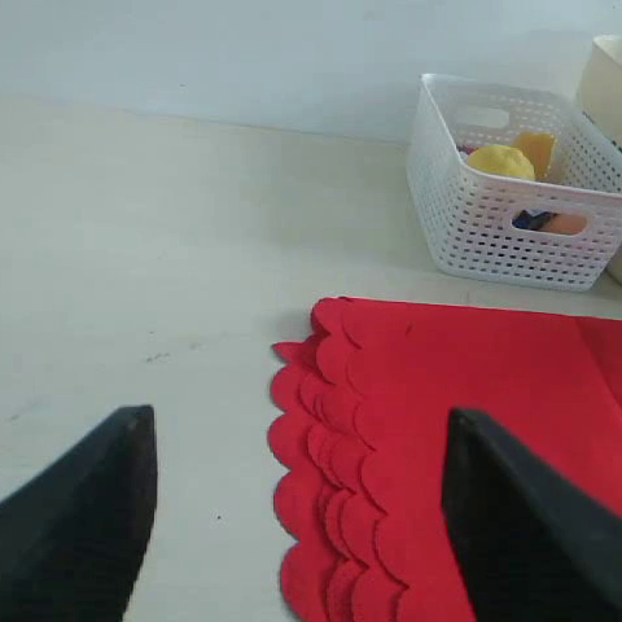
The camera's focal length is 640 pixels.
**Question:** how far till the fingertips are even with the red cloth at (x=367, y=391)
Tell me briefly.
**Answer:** Approximately 0.221 m.

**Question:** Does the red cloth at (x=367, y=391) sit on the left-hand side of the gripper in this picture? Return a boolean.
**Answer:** false

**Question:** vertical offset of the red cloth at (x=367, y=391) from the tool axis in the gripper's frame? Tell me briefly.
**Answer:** The gripper should go 0.116 m down.

